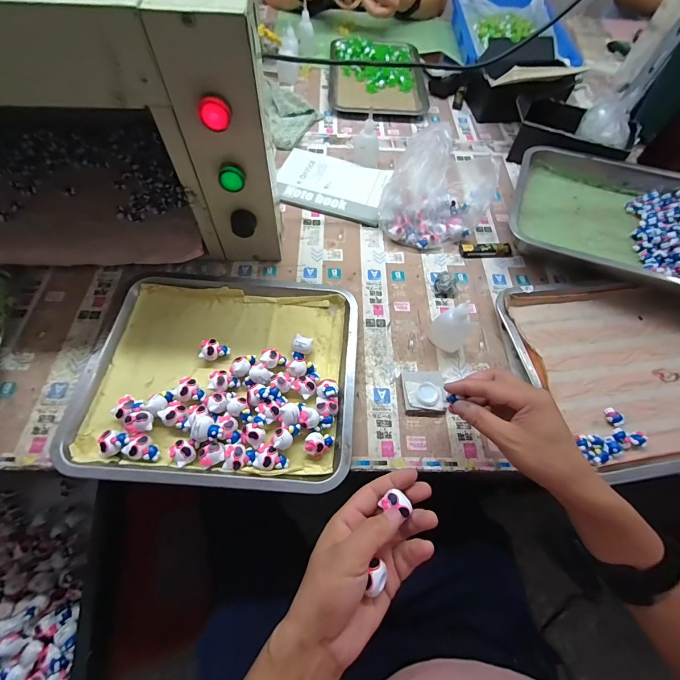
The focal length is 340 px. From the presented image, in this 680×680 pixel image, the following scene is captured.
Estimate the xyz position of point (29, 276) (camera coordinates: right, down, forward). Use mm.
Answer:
(-419, -86, 454)

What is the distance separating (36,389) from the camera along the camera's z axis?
0.39 m

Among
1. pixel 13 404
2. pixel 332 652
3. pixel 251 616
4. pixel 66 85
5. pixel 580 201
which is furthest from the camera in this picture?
pixel 580 201

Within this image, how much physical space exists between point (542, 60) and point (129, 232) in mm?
830

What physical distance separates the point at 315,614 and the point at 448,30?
117.5 cm

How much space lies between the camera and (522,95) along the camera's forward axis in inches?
23.44

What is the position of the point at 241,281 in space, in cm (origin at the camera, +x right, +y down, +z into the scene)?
(-13.8, -8.2, 47.0)

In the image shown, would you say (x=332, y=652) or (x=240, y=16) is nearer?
(x=332, y=652)

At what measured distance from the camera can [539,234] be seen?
543mm

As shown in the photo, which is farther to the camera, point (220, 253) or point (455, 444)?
point (220, 253)

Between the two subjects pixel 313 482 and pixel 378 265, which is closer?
pixel 313 482

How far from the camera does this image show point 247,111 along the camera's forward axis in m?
0.32

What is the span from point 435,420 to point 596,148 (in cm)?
54.0

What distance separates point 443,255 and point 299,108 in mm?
423

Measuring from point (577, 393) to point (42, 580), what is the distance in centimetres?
75.9

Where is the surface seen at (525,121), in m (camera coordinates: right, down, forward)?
(0.321, -0.378, 0.582)

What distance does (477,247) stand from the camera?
527 mm

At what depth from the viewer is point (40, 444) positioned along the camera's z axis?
0.36 metres

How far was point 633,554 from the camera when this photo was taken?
27.8cm

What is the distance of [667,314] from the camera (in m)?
0.47

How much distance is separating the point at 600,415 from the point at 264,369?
0.41 metres

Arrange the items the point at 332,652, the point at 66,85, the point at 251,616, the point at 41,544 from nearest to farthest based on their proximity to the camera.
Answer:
the point at 332,652
the point at 66,85
the point at 251,616
the point at 41,544

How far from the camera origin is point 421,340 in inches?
17.71
